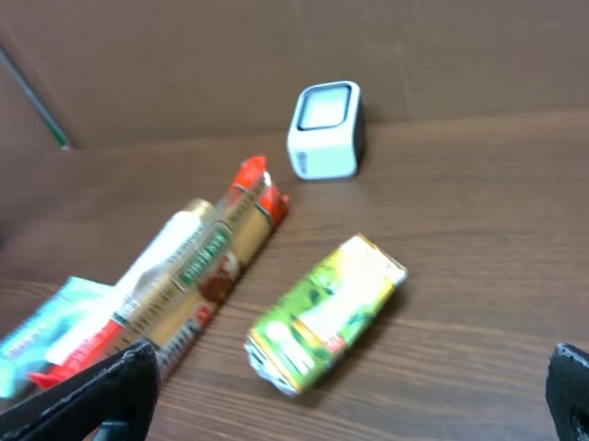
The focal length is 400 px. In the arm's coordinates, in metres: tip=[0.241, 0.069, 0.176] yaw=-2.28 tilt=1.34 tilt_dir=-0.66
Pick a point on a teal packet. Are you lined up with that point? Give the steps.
Teal packet: at (0, 368)
Spot straight below the gripper: below the image
Gap right in the image ≈ -0.355 m
Gap up in the image ≈ 0.137 m
Image right, in the arm's axes = (cos(yaw), sin(yaw)) = (cos(-2.28), sin(-2.28)) = (-0.651, -0.759)
Image up, in the arm's axes = (-sin(yaw), cos(yaw)) = (0.759, -0.651)
Move = gap right × image right + gap up × image up = -0.355 × (-0.651, -0.759) + 0.137 × (0.759, -0.651) = (0.335, 0.180) m
New position = tip + move = (0.241, 0.069) + (0.335, 0.180) = (0.576, 0.249) m
Length of the move = √(0.335² + 0.180²) = 0.380 m
Lined up (within 0.02 m)? 0.380 ≥ 0.02, so no
